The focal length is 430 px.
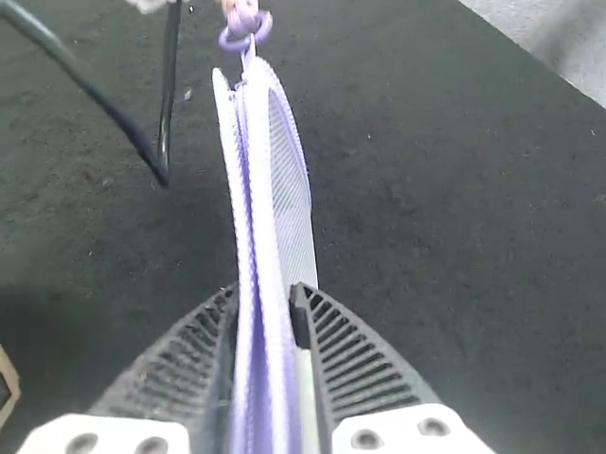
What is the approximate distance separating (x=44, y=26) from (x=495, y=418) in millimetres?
431

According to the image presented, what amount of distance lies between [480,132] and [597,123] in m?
0.121

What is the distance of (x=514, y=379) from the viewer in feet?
0.853

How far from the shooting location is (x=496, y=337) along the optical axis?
0.272 meters

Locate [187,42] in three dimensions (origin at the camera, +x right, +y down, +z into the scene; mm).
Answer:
(-93, -153, 364)

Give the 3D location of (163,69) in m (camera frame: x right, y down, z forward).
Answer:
(-0.107, -0.122, 0.344)

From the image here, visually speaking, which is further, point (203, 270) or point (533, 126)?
point (533, 126)

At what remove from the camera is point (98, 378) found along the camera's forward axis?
8.96 inches

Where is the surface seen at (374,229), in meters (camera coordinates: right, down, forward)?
(0.054, 0.005, 0.298)

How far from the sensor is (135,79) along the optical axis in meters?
0.334

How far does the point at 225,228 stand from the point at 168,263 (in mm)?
43

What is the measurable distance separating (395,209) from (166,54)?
22.4cm

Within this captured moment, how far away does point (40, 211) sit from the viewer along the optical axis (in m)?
0.269

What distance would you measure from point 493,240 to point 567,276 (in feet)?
0.182

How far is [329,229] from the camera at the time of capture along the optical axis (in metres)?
0.293

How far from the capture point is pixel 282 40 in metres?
0.382

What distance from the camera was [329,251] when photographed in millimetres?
284

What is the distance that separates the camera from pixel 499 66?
0.406 m

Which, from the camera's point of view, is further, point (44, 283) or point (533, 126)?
point (533, 126)

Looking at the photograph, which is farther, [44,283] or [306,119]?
[306,119]

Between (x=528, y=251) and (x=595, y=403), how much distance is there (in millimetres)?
103
